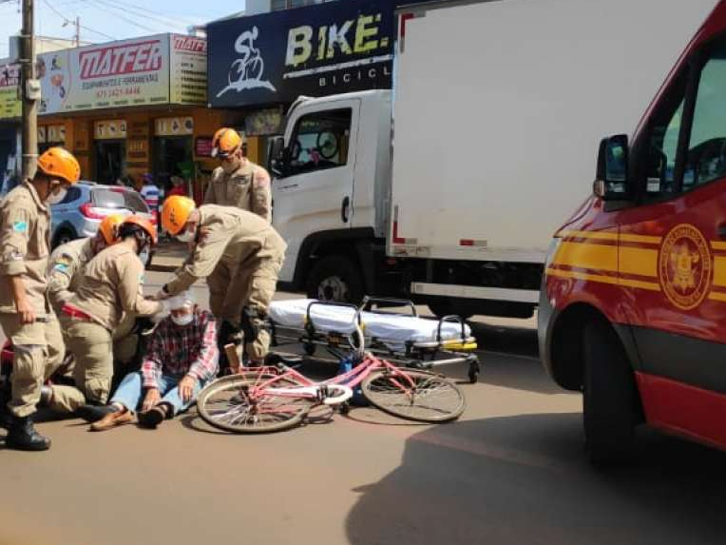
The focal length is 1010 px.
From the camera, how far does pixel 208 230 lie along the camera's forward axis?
6.69 meters

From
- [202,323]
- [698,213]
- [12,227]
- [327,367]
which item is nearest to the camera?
[698,213]

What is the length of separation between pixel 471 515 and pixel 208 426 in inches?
89.1

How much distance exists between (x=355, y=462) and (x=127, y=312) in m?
1.88

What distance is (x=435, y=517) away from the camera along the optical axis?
4722mm

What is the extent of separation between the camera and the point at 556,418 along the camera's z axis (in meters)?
6.65

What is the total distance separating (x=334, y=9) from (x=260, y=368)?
49.4ft

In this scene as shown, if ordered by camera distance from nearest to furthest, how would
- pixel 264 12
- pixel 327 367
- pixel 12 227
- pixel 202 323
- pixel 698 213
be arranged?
1. pixel 698 213
2. pixel 12 227
3. pixel 202 323
4. pixel 327 367
5. pixel 264 12

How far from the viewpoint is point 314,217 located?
33.3ft

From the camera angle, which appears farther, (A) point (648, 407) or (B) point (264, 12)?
(B) point (264, 12)

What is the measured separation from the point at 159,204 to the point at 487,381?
656 inches

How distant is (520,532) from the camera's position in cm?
453

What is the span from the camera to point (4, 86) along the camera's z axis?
103ft

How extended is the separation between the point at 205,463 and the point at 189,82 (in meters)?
20.0

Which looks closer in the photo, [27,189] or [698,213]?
[698,213]

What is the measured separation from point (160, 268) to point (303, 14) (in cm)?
631

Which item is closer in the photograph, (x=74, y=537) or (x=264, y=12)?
(x=74, y=537)

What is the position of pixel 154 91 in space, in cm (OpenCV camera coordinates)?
(-515, -446, 2502)

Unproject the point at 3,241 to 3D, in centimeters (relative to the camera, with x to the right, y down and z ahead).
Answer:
(-195, -17, 554)

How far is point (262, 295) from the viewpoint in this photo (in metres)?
7.24

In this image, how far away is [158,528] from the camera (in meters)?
4.70

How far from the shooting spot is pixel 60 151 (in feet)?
18.5

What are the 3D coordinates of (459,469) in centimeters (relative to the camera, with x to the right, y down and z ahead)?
(52, 107, 548)
